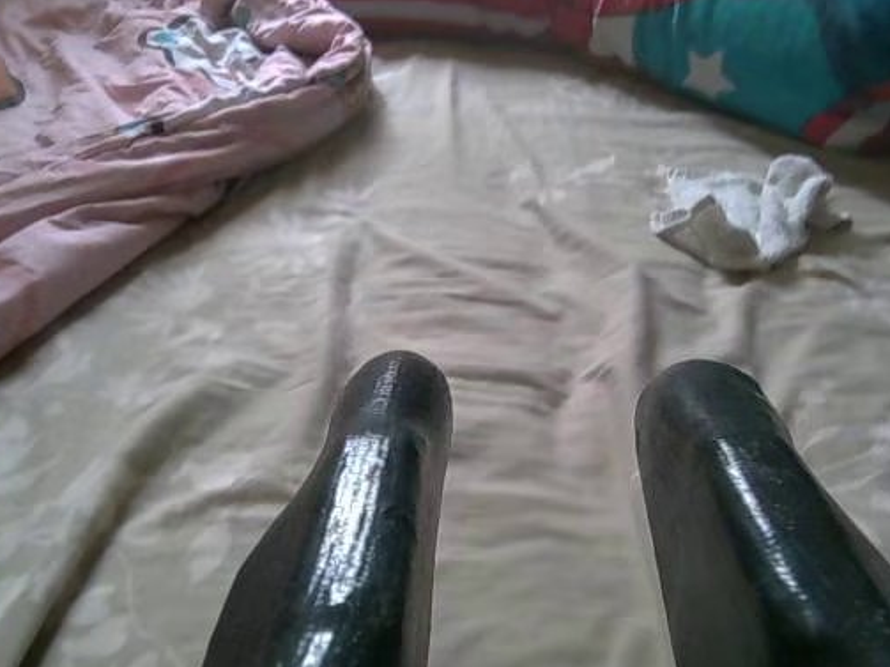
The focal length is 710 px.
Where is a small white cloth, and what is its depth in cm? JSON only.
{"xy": [740, 222], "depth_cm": 59.5}
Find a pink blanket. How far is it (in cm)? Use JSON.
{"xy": [94, 96], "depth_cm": 71.3}
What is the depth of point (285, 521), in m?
0.068
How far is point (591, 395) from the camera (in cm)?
45.4
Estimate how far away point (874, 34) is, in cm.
64.6
